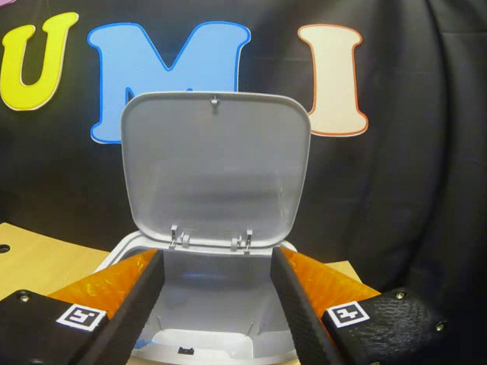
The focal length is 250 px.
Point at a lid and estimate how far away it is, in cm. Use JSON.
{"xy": [215, 146], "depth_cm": 25.1}
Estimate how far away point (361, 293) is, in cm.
7.6
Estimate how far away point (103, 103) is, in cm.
50.7
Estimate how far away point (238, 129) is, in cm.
24.3
